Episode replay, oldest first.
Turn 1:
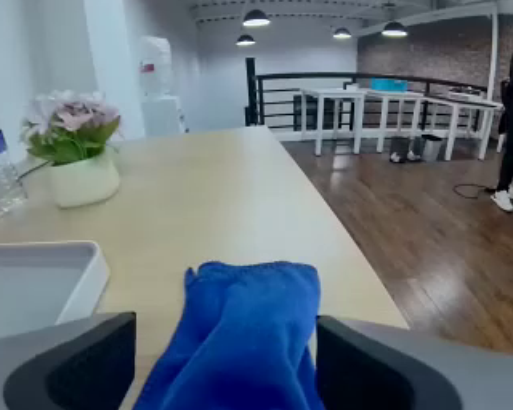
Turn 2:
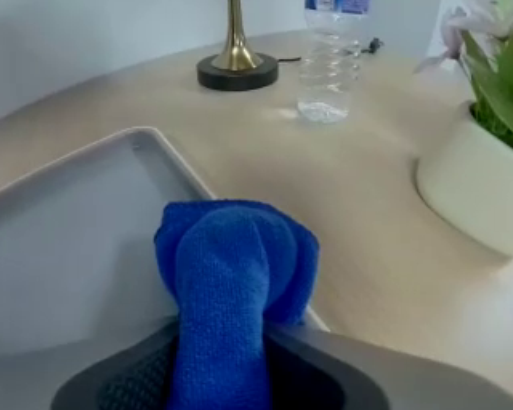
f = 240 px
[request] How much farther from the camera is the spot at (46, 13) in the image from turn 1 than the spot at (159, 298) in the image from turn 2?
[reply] 58.7 cm
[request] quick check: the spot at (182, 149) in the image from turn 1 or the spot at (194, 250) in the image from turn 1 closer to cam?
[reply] the spot at (194, 250) in the image from turn 1
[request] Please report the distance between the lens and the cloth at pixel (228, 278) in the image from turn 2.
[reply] 9.4 cm
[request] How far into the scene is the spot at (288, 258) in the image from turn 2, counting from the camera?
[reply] 11.1 cm
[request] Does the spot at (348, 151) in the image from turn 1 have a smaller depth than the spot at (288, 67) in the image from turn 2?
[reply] no
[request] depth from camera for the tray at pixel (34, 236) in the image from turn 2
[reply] 14.7 cm
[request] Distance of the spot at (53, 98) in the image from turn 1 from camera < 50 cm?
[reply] yes
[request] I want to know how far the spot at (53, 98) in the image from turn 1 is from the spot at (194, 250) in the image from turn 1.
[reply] 31.5 cm
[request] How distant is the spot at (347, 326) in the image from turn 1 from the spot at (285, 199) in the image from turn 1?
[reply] 26.7 cm
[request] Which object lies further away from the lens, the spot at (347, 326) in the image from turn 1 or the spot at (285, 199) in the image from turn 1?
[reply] the spot at (285, 199) in the image from turn 1
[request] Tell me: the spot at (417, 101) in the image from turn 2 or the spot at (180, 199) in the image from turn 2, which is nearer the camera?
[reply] the spot at (180, 199) in the image from turn 2
